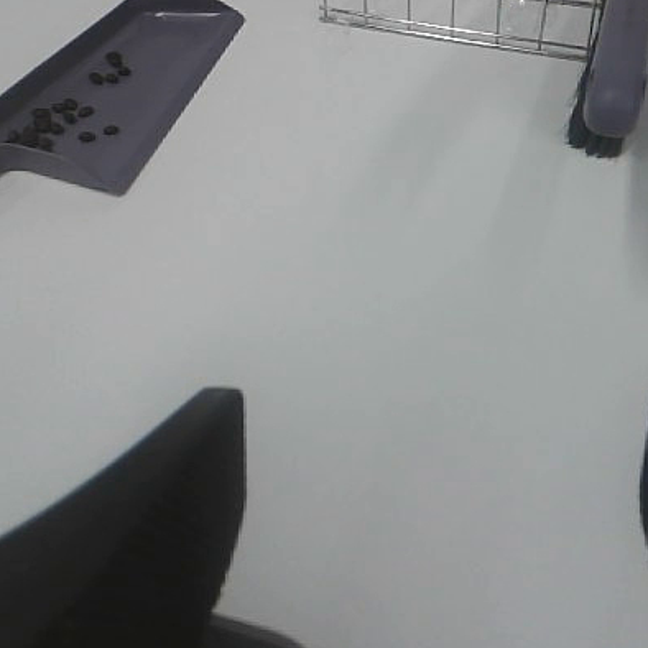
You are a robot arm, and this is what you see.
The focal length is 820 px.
**Question:** Looking at this frame, how far are the fingertips from the brush handle at <617, 76>? (in centimetres)
**Answer:** 32.0 centimetres.

